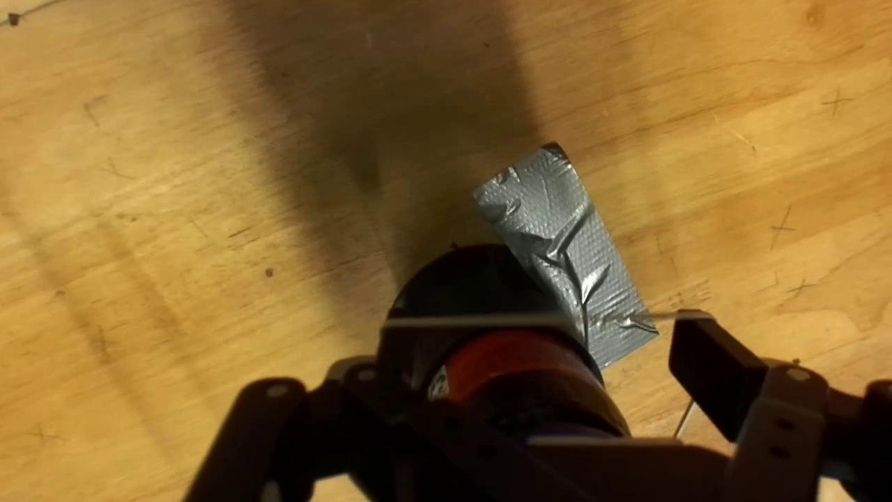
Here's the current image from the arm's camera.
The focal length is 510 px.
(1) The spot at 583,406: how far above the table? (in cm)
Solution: 11.5 cm.
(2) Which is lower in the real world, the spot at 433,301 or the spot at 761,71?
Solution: The spot at 761,71.
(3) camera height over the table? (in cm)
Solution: 24.2 cm.
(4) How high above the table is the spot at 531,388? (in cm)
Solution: 10.7 cm.
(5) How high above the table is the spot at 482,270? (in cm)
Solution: 1.6 cm.
